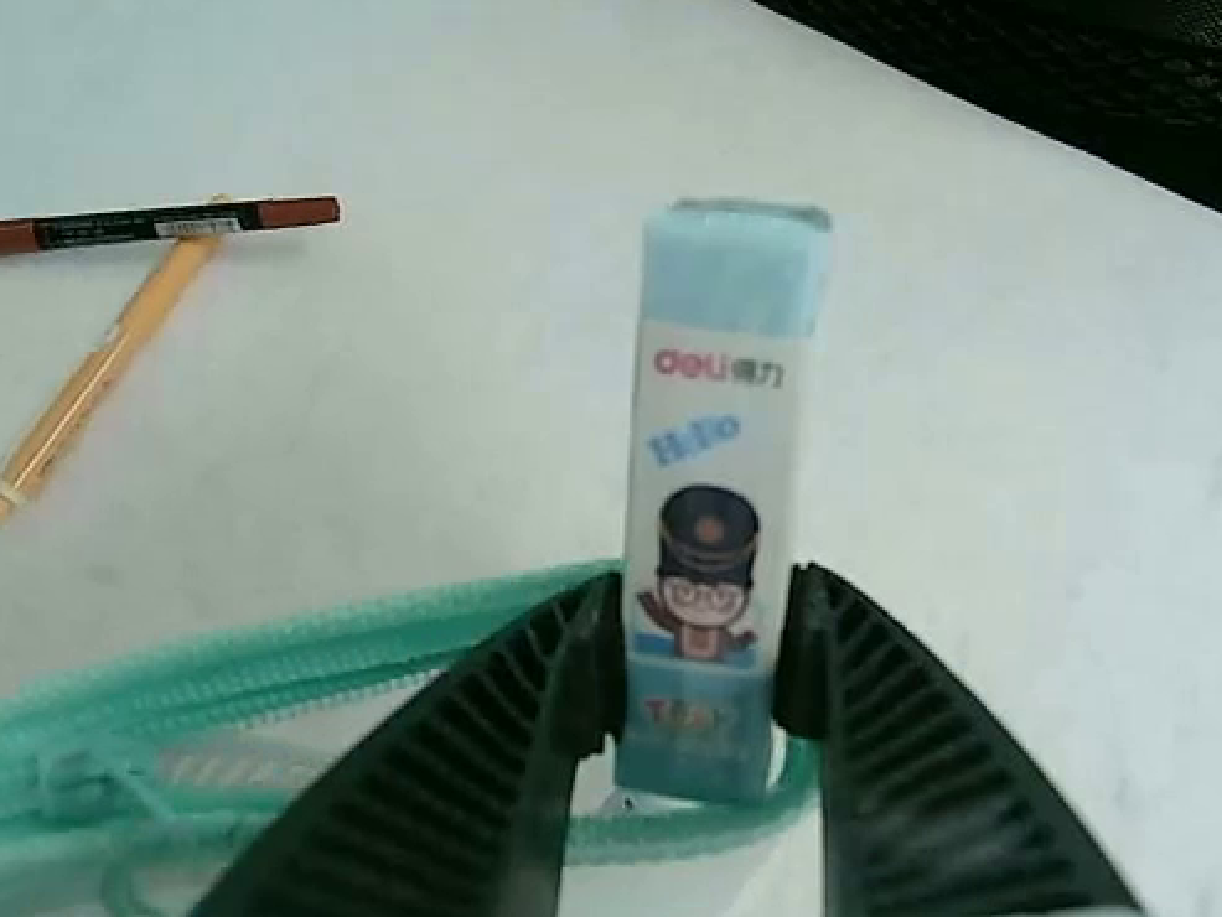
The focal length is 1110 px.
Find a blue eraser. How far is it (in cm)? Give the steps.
Position in the image: (722, 474)
Edge pixels: (627, 495), (790, 506)
Size in the image = sqrt((790 - 627)^2 + (506 - 495)^2) = 163 px
Real size ≈ 2.0 cm
Distance from the camera = focal length * real size / size in the image = 1110 * 2.0 / 163 = 13.6 cm
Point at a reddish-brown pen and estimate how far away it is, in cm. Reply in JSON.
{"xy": [127, 224], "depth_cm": 35.6}
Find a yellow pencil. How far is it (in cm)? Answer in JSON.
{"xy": [102, 372], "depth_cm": 34.2}
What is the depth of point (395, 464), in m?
0.346
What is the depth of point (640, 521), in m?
0.135
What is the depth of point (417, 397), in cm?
35.7
